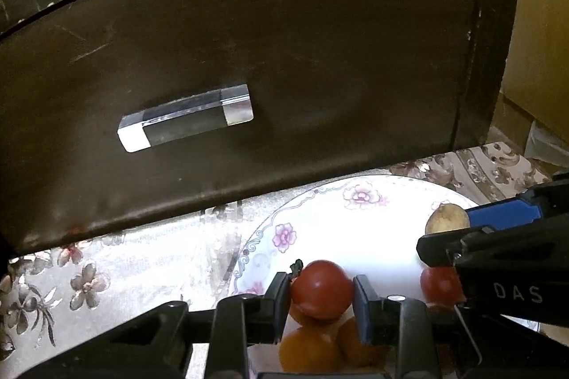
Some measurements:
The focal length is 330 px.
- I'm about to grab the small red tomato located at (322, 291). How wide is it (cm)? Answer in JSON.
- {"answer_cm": 2.6}
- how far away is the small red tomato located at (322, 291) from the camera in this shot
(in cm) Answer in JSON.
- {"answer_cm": 13.4}
